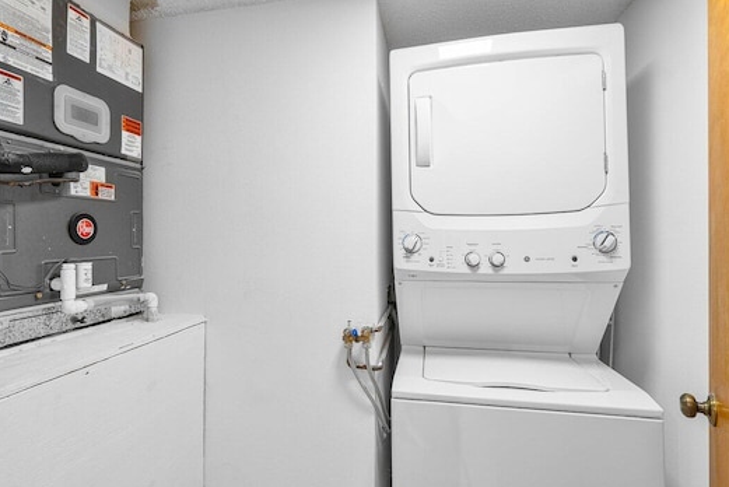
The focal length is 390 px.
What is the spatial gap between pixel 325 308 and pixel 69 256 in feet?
2.99

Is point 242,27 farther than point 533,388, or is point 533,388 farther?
point 242,27

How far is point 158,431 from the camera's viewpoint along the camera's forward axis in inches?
52.5

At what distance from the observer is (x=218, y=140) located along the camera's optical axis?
1.64 m

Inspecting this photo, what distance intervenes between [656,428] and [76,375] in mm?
1654

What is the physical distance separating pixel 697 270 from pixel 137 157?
6.97ft

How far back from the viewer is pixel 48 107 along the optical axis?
1.19 metres

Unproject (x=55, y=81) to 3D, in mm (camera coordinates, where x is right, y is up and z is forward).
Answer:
(-994, 518, 1207)

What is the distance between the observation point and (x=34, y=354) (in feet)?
3.52

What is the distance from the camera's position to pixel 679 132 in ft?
4.74

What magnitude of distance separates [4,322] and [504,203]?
5.39 feet

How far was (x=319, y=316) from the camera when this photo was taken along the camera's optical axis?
1563 mm

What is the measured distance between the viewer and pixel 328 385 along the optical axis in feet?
5.08

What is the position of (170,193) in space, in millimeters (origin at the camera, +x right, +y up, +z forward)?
(-852, 217, 1671)

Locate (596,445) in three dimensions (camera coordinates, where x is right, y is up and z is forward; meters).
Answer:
(0.70, -0.61, 1.23)

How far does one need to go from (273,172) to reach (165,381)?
34.7 inches

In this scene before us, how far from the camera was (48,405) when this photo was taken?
94cm

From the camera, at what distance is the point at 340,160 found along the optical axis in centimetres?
155

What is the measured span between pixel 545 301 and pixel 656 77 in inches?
37.7

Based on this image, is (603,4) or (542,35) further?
(603,4)
